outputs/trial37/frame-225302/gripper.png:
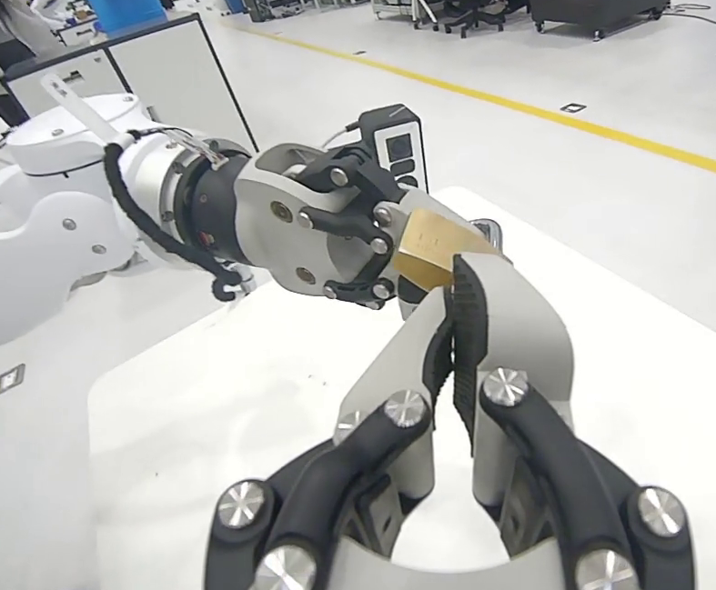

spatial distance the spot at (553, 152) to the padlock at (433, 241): 2.24m
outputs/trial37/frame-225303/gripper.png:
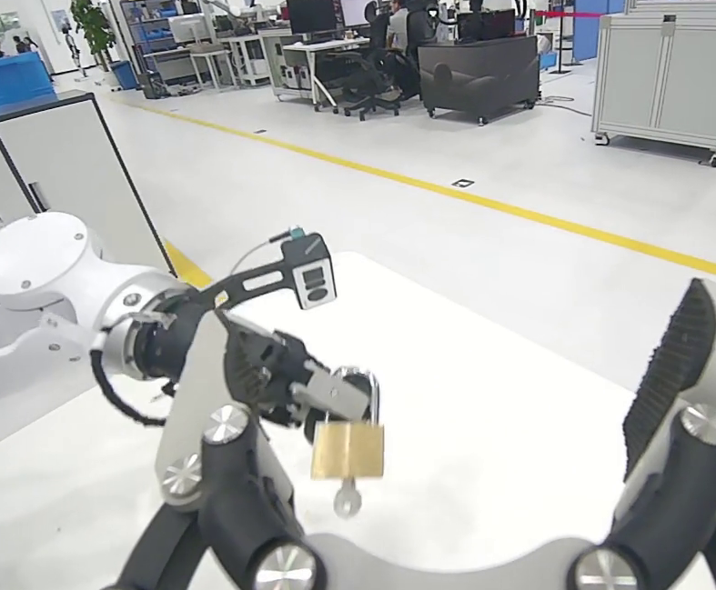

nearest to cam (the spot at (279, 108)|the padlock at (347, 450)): The padlock at (347, 450)
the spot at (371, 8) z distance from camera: 4.59m
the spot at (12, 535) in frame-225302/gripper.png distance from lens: 1.37m
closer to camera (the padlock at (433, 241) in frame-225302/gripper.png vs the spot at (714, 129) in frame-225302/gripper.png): The padlock at (433, 241) in frame-225302/gripper.png
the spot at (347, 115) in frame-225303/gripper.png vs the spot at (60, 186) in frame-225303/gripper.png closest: The spot at (60, 186) in frame-225303/gripper.png
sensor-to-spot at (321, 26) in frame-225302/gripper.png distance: 5.77m
